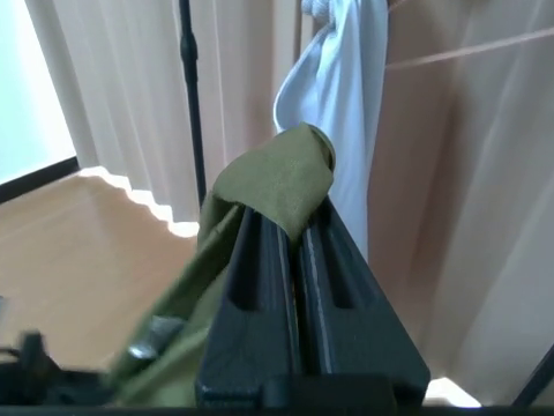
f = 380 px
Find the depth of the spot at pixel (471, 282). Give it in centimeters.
Around 80.9 cm
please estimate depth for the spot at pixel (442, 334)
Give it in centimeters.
Around 93.8 cm
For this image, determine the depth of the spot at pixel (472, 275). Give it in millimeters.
Around 798 mm
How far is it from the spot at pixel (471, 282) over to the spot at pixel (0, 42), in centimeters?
Around 182.6 cm
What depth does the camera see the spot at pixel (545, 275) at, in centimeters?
Around 69.9 cm
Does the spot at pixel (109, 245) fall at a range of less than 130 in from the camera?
Yes
